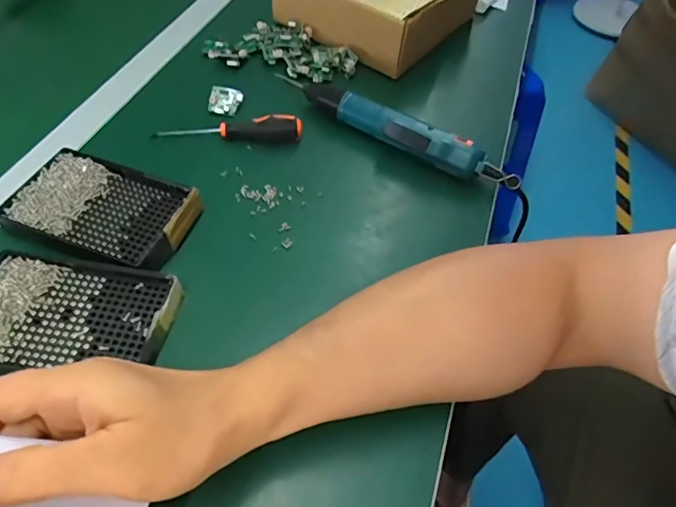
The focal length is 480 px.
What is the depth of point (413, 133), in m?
0.461
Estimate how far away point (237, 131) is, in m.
0.470
